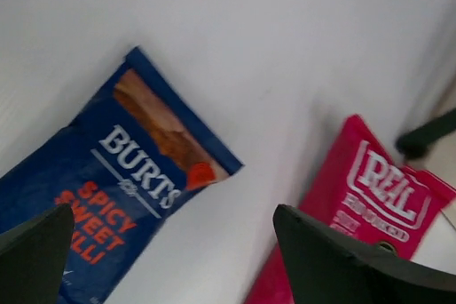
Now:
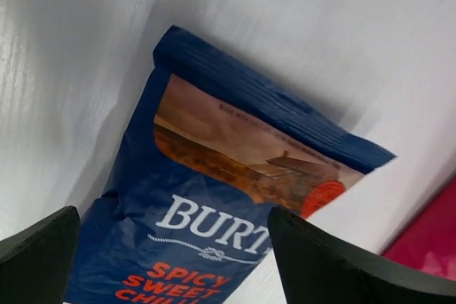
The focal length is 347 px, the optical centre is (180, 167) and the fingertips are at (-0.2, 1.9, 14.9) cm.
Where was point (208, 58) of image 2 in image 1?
[149, 69]
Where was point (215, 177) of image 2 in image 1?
[140, 125]
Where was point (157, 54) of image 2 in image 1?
[126, 58]
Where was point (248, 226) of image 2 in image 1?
[155, 170]
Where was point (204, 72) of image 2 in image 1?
[147, 75]
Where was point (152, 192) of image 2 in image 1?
[103, 118]
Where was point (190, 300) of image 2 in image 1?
[97, 248]
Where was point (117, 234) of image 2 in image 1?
[69, 138]
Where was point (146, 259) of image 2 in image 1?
[83, 171]
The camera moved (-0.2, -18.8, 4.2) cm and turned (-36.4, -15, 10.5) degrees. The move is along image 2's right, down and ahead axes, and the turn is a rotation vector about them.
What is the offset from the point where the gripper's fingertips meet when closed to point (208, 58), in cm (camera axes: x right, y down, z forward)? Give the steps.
Match in image 1: (149, 69)
Lens distortion: small
Without the rotation = (149, 69) rotated by (36.4, 15, -10.5) degrees = (196, -277)
Parallax in y = -277 − 58 = -335 px
Pixels from centre = -277 − 167 = -444 px
Depth = (focal length × move down − pixels from centre × move ahead) / parallax = (347 × (-18.8) − (-444) × 4.2) / (-335) = (-6523.6 − (-1864.8)) / (-335) = -4658.8 / (-335) = 13.9 cm
Right of the camera = (x − centre x) × depth / focal length = (208 − 180) × 13.9 / 347 = 1.1 cm
Down from the camera = (y − centre y) × depth / focal length = (58 − 167) × 13.9 / 347 = -4.4 cm
From the fingertips = (right, down, depth) − fingertips = (1.1, -4.4, 13.9) − (-0.2, 1.9, 14.9) = (1.3, -6.3, -1.0) cm
Between the fingers? no
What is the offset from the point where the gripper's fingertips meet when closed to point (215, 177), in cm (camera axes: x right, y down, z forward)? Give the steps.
Match in image 1: (140, 125)
Lens distortion: small
Without the rotation = (140, 125) rotated by (36.4, 15, -10.5) degrees = (201, -157)
Parallax in y = -157 − 177 = -334 px
Pixels from centre = -157 − 167 = -324 px
Depth = (focal length × move down − pixels from centre × move ahead) / parallax = (347 × (-18.8) − (-324) × 4.2) / (-334) = (-6523.6 − (-1360.8)) / (-334) = -5162.8 / (-334) = 15.5 cm
Right of the camera = (x − centre x) × depth / focal length = (215 − 180) × 15.5 / 347 = 1.6 cm
Down from the camera = (y − centre y) × depth / focal length = (177 − 167) × 15.5 / 347 = 0.4 cm
From the fingertips = (right, down, depth) − fingertips = (1.6, 0.4, 15.5) − (-0.2, 1.9, 14.9) = (1.8, -1.5, 0.6) cm
Between the fingers? maybe
